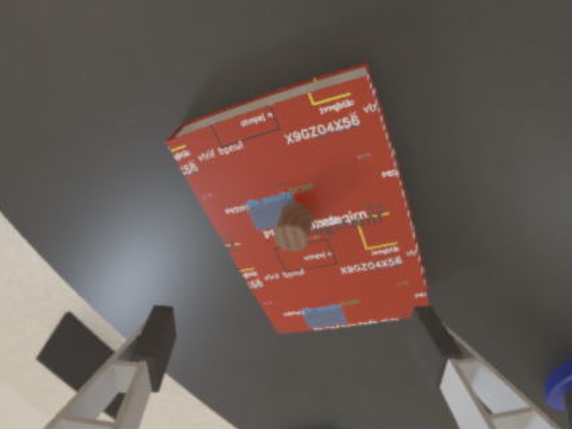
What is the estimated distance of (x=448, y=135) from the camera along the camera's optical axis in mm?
232

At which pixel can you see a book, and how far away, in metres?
(319, 174), 0.235 metres

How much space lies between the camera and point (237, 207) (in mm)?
259

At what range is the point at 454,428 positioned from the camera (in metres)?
0.438

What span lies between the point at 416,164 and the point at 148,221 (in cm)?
20.5

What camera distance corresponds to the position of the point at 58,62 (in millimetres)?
244

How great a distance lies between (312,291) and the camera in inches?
11.51

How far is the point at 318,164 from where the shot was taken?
23.1 cm

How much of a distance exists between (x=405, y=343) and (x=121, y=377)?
304 mm

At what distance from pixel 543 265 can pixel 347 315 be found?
0.514ft

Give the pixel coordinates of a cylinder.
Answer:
[294,227]

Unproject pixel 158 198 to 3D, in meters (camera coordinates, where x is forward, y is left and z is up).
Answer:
(0.301, 0.096, 0.012)

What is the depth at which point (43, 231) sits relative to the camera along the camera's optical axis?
0.352 m

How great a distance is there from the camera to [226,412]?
49.9 cm

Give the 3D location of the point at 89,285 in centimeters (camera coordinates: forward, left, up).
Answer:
(38.7, 20.0, -7.3)

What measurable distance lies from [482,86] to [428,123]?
39 millimetres
